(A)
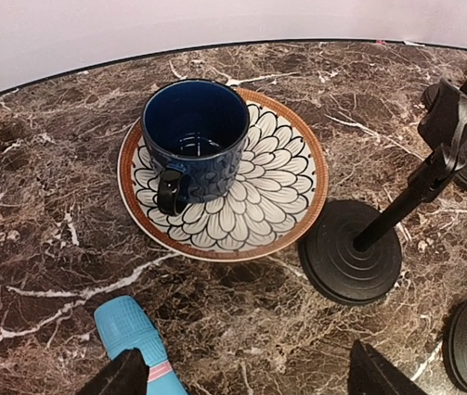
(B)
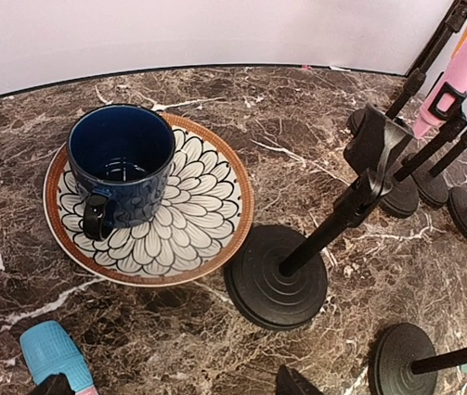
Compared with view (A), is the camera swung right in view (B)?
yes

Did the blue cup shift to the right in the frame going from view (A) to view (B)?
no

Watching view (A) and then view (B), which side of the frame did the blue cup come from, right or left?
right

